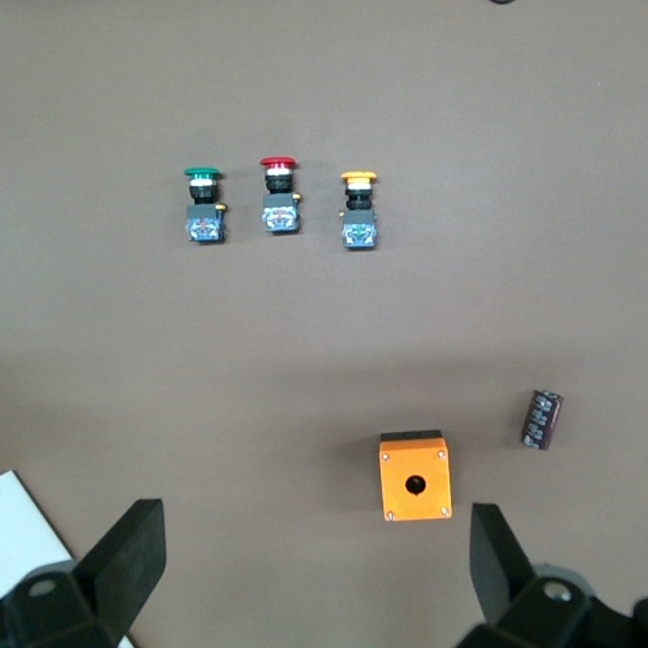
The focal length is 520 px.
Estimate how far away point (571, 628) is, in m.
0.10
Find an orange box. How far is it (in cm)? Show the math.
Pixel: (412, 458)
Endpoints: (412, 433), (417, 519)
Size in the image = sqrt((417 - 412)^2 + (519 - 433)^2) = 86 px
Actual size ≈ 9.1 cm
Distance from the camera = focal length * actual size / size in the image = 520 * 9.1 / 86 = 55.0 cm
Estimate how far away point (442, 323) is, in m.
0.59
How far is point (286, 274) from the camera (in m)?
0.60
